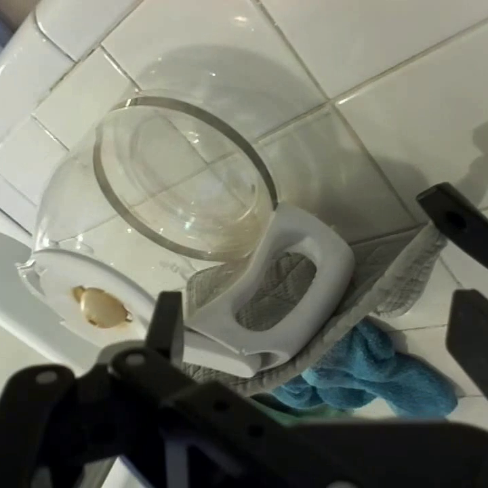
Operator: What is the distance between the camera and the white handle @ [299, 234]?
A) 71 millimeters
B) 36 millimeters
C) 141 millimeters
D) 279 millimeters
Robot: D
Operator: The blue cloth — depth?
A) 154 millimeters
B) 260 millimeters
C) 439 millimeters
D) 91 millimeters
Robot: C
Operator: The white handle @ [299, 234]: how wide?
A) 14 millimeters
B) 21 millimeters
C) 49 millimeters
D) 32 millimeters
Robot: C
